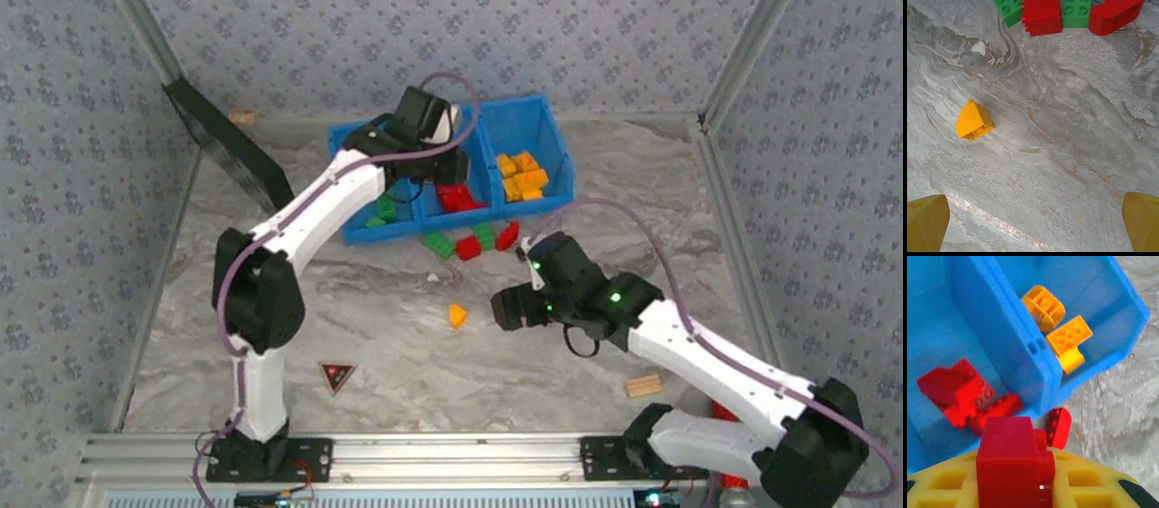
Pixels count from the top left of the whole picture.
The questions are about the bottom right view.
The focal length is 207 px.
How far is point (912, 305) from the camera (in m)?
0.28
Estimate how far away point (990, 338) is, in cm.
25.1
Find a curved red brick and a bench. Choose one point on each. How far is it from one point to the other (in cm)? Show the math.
Curved red brick: at (1057, 426), depth ≈ 26.8 cm
Bench: at (1135, 414), depth ≈ 34.3 cm
Gap across the image ≈ 14.8 cm
Depth gap = 34.3 - 26.8 = 7.5 cm
Straight-line distance = sqrt(gap across the image^2 + depth gap^2) = sqrt(14.8^2 + 7.5^2) = 16.6 cm
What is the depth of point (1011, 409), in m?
0.25
